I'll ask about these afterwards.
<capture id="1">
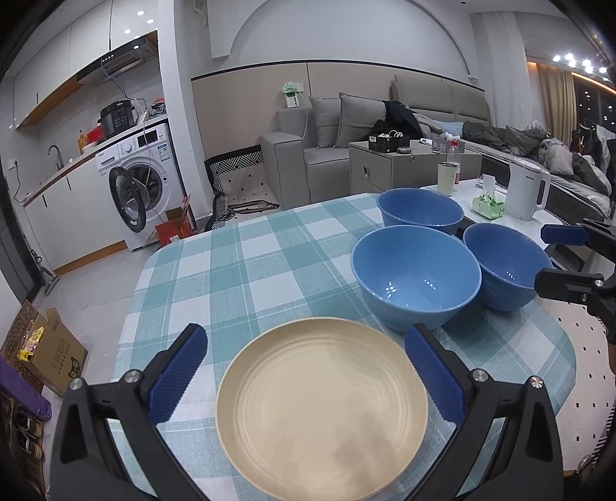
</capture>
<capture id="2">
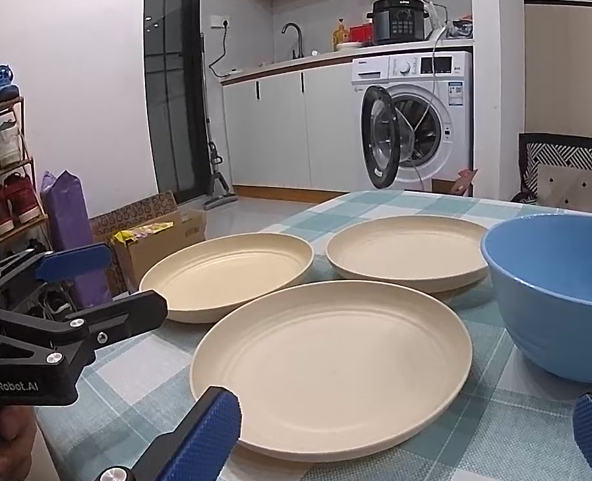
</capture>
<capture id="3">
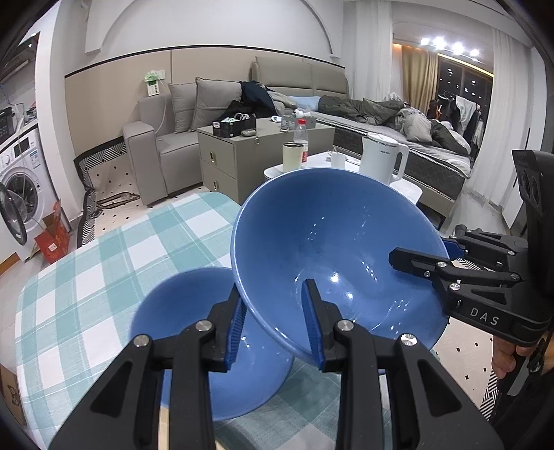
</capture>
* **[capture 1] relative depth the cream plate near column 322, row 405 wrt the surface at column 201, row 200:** -1.4 meters
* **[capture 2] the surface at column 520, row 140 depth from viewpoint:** 1.9 meters
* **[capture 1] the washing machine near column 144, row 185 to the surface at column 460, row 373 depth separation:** 1.2 meters
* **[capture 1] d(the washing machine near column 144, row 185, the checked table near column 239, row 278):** 1.4 meters
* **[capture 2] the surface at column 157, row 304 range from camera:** 0.2 meters
